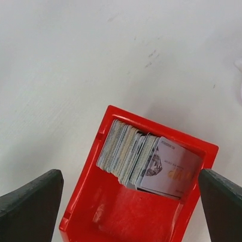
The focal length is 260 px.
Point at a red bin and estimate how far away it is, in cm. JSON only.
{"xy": [134, 224], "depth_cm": 33.2}
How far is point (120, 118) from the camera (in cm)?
26.8
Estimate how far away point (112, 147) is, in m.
0.270
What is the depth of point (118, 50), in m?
0.356
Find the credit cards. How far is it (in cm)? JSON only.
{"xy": [147, 158], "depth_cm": 25.8}
